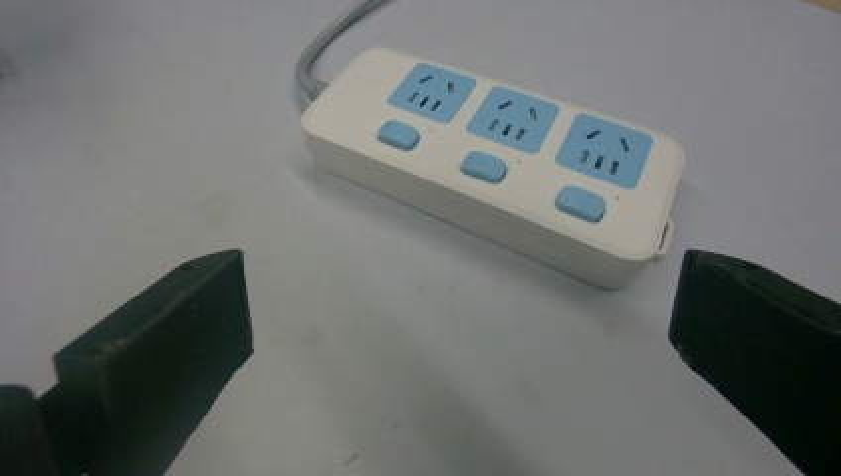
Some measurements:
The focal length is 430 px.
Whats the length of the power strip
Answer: 6.6 inches
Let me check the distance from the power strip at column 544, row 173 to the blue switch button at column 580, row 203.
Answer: 0.8 inches
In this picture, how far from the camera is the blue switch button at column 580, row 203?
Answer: 6.6 inches
